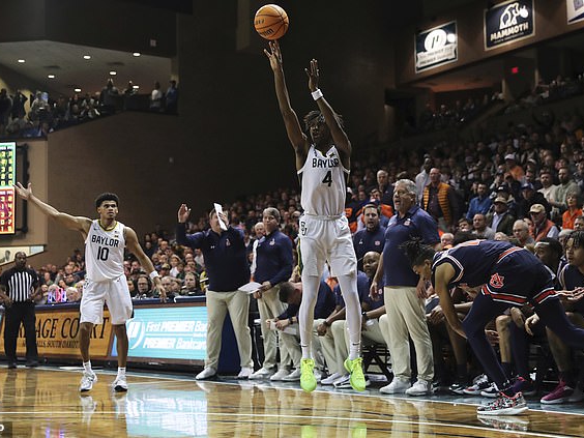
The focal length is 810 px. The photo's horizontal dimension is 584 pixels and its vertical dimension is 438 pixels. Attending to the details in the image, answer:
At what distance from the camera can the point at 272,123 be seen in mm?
25926

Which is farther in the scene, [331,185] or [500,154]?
[500,154]

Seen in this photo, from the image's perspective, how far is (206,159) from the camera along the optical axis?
81.7ft

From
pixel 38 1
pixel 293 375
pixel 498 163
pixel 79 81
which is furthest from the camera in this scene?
pixel 79 81

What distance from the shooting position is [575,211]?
34.3 feet

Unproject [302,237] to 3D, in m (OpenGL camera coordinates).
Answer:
(0.09, -0.16, -6.87)

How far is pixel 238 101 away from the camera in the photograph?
25371mm

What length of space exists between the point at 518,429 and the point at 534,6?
18.3 m

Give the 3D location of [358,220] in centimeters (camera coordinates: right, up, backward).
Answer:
(115, -2, -1388)

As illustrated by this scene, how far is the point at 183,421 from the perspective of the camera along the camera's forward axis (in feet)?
19.8

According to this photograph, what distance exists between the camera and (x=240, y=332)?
10278 millimetres

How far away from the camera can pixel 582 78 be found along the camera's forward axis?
800 inches

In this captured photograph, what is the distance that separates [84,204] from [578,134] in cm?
1359

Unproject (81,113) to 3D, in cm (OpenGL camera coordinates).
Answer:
(-615, 308, -2357)

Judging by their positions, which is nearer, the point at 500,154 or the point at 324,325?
the point at 324,325

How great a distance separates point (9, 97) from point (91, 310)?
661 inches

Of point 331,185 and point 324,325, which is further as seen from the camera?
point 324,325

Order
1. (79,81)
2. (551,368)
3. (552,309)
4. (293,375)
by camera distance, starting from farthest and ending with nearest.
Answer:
(79,81)
(293,375)
(551,368)
(552,309)

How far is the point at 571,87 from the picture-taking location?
1960 cm

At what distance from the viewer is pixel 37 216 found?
2247cm

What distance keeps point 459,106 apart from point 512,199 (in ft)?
41.8

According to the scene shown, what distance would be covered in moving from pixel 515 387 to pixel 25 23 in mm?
20824

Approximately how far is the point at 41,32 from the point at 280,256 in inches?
631
